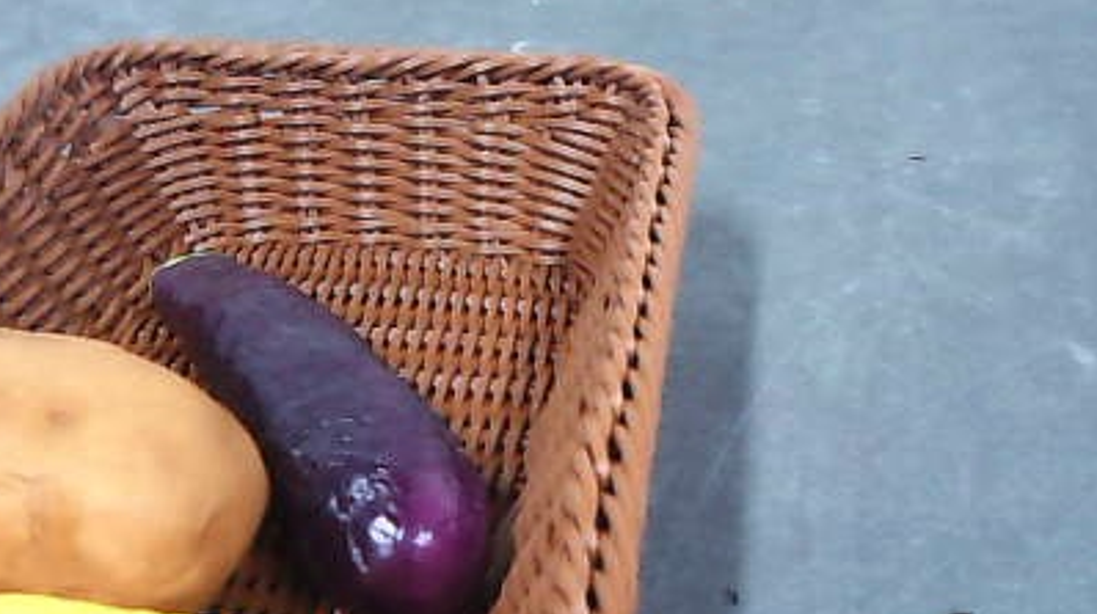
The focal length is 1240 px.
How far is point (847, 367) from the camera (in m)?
0.363
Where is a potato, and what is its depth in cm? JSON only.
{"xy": [6, 461], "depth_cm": 22.4}
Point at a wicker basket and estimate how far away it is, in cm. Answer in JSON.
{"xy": [483, 207], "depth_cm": 38.3}
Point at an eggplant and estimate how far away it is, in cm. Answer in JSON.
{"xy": [381, 496], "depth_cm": 24.5}
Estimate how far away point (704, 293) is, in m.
0.392
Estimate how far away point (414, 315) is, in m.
0.367
